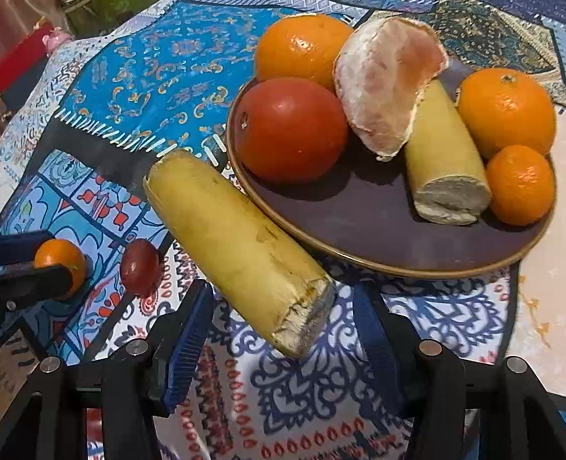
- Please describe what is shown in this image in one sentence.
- A black gripper is positioned over a patterned cloth on which there are a yellow cylindrical piece of produce, small red and orange items, and a dark brown plate holding several pieces of produce.
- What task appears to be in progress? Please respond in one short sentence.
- Pieces of produce appear to be being picked up and sorted.
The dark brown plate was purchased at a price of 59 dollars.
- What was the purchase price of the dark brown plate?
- 59 dollars
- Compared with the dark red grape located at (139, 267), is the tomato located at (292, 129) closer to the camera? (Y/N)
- Y
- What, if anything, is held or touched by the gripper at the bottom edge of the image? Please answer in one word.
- Nothing
